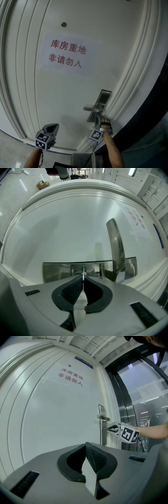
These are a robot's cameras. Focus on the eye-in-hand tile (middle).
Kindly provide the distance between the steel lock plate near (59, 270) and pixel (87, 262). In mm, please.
Approximately 81 millimeters.
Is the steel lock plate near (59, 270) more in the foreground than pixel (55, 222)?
yes
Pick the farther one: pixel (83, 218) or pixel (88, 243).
Looks like pixel (83, 218).
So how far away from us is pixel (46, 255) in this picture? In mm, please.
That's 138 millimeters.
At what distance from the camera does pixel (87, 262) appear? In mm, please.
That's 132 millimeters.
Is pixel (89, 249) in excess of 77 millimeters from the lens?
yes
